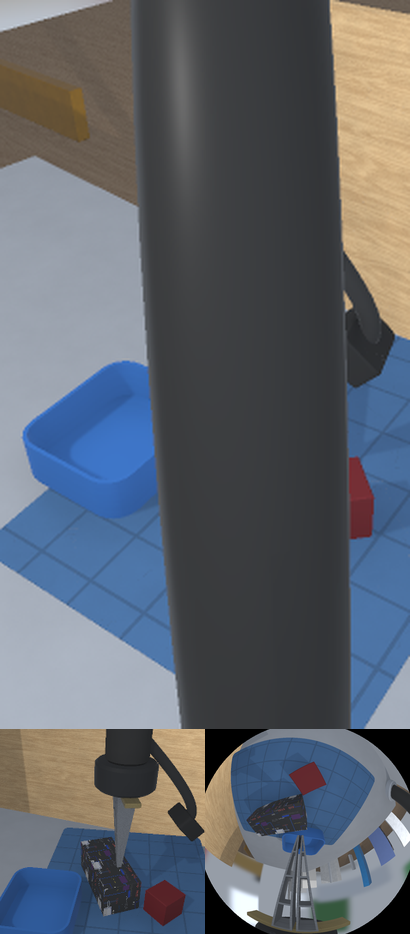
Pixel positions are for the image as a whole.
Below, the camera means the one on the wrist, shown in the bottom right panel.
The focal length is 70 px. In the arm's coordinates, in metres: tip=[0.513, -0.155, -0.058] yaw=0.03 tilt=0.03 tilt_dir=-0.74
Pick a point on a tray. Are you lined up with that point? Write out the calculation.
Tray: pixel (309, 843)
Where the gripper would land: (301, 821)
Error right in the picture ~ 0.022 m
Error up in the picture ~ -0.157 m
Picture right, in the arm's axes = (cos(yaw), sin(yaw)) = (cos(0.03), sin(0.03)) = (1.000, 0.030)
Picture up, in the arm's axes = (-sin(yaw), cos(yaw)) = (-0.030, 1.000)
Move = error right * picture right + error up * picture up = 0.022 * (1.000, 0.030) + (-0.157) * (-0.030, 1.000) = (0.027, -0.156) m
New position = tip + move = (0.513, -0.155) + (0.027, -0.156) = (0.540, -0.311) m
Distance to move = sqrt(0.027**2 + (-0.156)**2) = 0.158 m
Lined up (within 0.02 m)? 0.158 >= 0.02, so no
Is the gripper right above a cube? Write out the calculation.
Cube: pixel (307, 778)
Where the gripper would land: (301, 821)
Error right in the picture ~ 0.011 m
Error up in the picture ~ 0.079 m
Picture right, in the arm's axes = (cos(yaw), sin(yaw)) = (cos(0.03), sin(0.03)) = (1.000, 0.030)
Picture up, in the arm's axes = (-sin(yaw), cos(yaw)) = (-0.030, 1.000)
Move = error right * picture right + error up * picture up = 0.011 * (1.000, 0.030) + 0.079 * (-0.030, 1.000) = (0.009, 0.079) m
New position = tip + move = (0.513, -0.155) + (0.009, 0.079) = (0.522, -0.076) m
Distance to move = sqrt(0.009**2 + 0.079**2) = 0.080 m
Lined up (within 0.02 m)? 0.080 >= 0.02, so no
